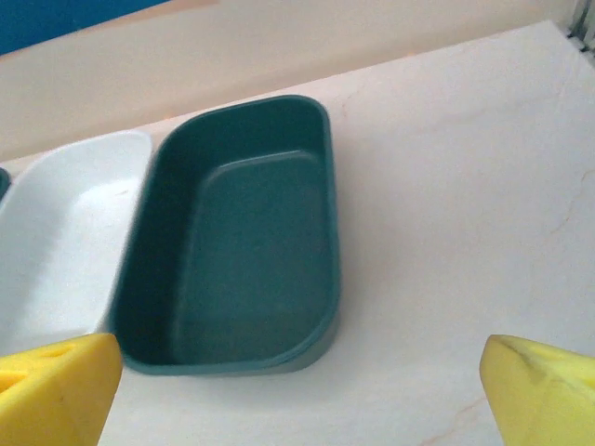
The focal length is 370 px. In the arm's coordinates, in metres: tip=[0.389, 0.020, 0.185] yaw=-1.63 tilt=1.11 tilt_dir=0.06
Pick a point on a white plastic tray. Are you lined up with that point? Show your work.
White plastic tray: pixel (67, 209)
Where the gripper would land if it went straight down: (365, 433)
Error right in the image ≈ -0.314 m
Error up in the image ≈ 0.229 m
Image right, in the arm's axes = (cos(yaw), sin(yaw)) = (cos(-1.63), sin(-1.63)) = (-0.059, -0.998)
Image up, in the arm's axes = (-sin(yaw), cos(yaw)) = (0.998, -0.059)
Move = error right × image right + error up × image up = -0.314 × (-0.059, -0.998) + 0.229 × (0.998, -0.059) = (0.247, 0.300) m
Target = tip + move = (0.389, 0.020) + (0.247, 0.300) = (0.636, 0.320) m
Distance to move = √(0.247² + 0.300²) = 0.389 m
Lined up (within 0.02 m)? 0.389 ≥ 0.02, so no
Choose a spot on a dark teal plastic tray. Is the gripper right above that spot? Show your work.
Dark teal plastic tray: pixel (228, 287)
Where the gripper would land if it went straight down: (365, 433)
Error right in the image ≈ -0.105 m
Error up in the image ≈ 0.111 m
Image right, in the arm's axes = (cos(yaw), sin(yaw)) = (cos(-1.63), sin(-1.63)) = (-0.059, -0.998)
Image up, in the arm's axes = (-sin(yaw), cos(yaw)) = (0.998, -0.059)
Move = error right × image right + error up × image up = -0.105 × (-0.059, -0.998) + 0.111 × (0.998, -0.059) = (0.117, 0.098) m
Target = tip + move = (0.389, 0.020) + (0.117, 0.098) = (0.506, 0.118) m
Distance to move = √(0.117² + 0.098²) = 0.153 m
Lined up (within 0.02 m)? 0.153 ≥ 0.02, so no
